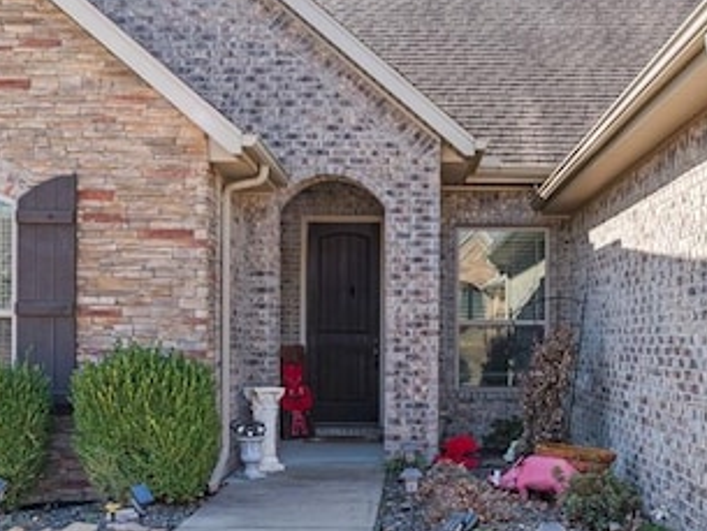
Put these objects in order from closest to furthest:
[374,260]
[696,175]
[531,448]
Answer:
1. [696,175]
2. [531,448]
3. [374,260]

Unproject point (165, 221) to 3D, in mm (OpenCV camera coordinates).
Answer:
(-1573, -356, 7440)

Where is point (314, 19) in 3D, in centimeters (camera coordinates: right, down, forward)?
(-40, -261, 952)

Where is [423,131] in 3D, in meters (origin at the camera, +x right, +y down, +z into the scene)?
(0.77, -1.44, 9.43)

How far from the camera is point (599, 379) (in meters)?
8.78

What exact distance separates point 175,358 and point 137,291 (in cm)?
81

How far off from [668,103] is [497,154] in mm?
4559

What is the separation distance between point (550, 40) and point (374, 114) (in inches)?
163

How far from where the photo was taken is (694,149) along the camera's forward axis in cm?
613

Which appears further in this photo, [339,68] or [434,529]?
[339,68]

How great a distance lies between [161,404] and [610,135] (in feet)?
13.6

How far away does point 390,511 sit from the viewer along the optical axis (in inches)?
274

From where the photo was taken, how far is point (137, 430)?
6.70 metres

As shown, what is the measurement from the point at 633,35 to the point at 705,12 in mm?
8344

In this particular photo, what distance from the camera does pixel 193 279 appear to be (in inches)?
291

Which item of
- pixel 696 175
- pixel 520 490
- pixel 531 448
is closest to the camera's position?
pixel 696 175

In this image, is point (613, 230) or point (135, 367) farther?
point (613, 230)

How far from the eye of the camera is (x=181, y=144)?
7.44 metres

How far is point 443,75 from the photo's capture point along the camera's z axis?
11806 mm

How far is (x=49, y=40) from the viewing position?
7453mm

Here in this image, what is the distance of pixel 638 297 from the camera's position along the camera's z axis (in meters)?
7.39

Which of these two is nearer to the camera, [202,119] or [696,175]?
[696,175]

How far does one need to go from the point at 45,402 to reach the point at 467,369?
5.30 metres
